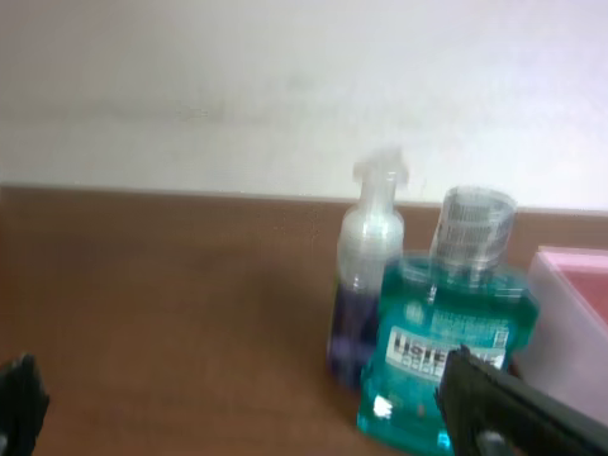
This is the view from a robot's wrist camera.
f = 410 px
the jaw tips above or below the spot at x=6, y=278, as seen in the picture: Below.
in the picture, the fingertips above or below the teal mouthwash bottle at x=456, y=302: Below.
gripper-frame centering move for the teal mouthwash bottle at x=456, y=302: Right by 4.3 inches, down by 2.2 inches.
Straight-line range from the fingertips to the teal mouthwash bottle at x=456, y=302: 6.3 inches.
